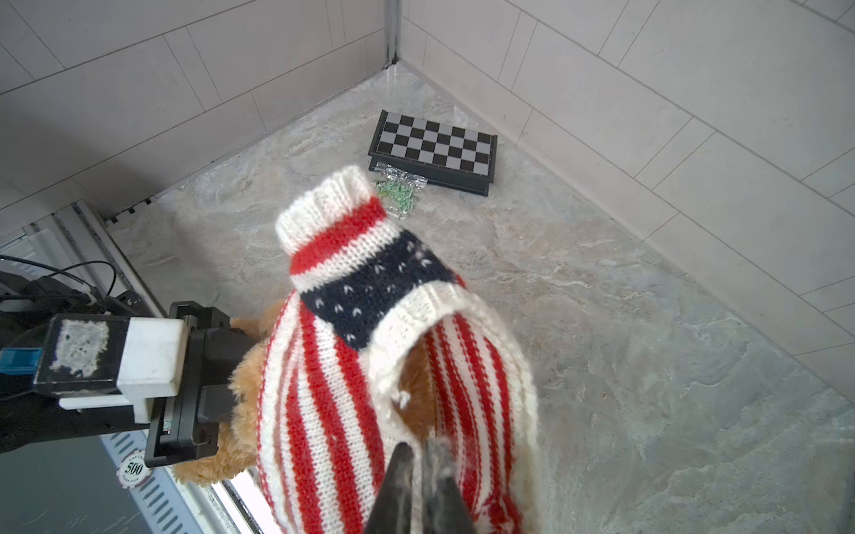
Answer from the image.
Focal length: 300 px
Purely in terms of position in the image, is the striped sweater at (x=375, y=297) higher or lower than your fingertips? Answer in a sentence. The striped sweater at (x=375, y=297) is higher in the image.
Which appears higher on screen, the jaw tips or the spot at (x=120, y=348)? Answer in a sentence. The spot at (x=120, y=348) is higher in the frame.
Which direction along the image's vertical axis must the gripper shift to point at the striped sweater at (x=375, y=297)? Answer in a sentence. The gripper, to aim squarely at the striped sweater at (x=375, y=297), must move in the image up.
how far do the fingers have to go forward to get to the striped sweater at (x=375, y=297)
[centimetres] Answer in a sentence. Only counting the approach direction, the striped sweater at (x=375, y=297) is forward of the fingertip plane by 3.3 cm.
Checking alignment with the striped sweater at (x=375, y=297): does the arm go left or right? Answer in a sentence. In the photo, the striped sweater at (x=375, y=297) is found to the left of the gripper.
